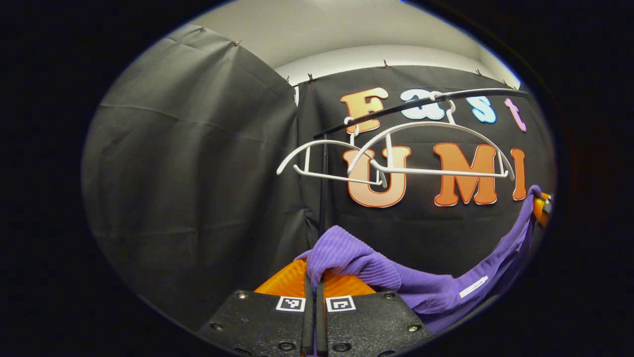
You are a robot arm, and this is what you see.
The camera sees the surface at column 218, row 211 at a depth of 46.8 cm.
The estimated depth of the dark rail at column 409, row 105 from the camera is 25.8 cm.
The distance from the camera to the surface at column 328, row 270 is 10.3 cm.
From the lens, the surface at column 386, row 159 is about 66.6 cm away.
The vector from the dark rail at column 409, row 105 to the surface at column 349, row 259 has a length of 34.0 cm.
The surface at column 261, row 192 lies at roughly 66.7 cm from the camera.
